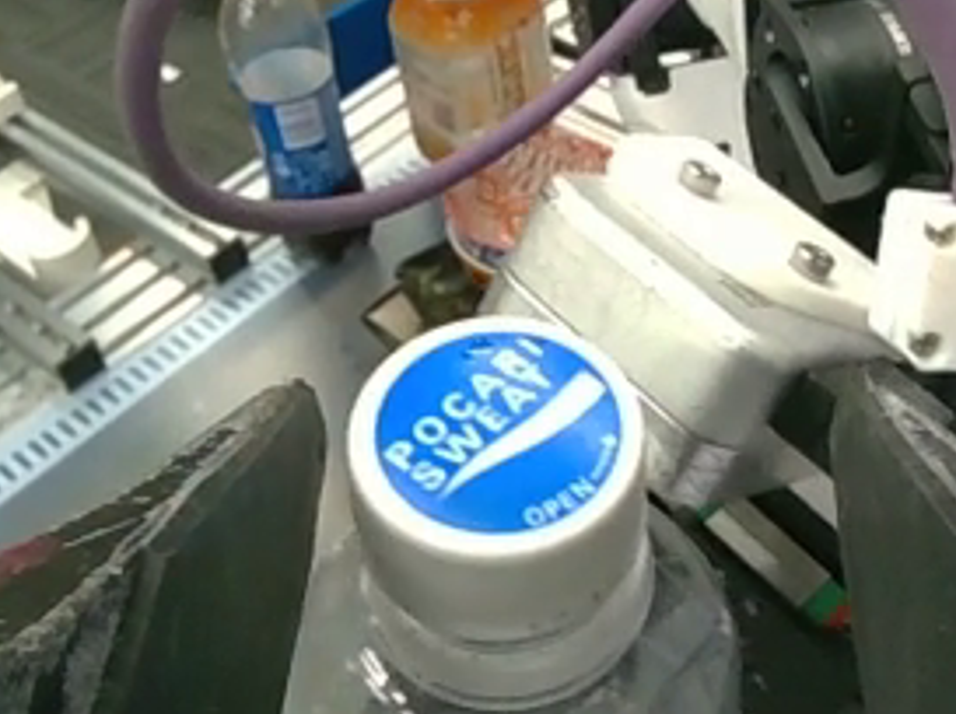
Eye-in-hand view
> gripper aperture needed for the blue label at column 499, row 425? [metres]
Around 0.024 meters.
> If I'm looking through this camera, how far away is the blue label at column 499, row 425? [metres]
Around 0.135 meters.
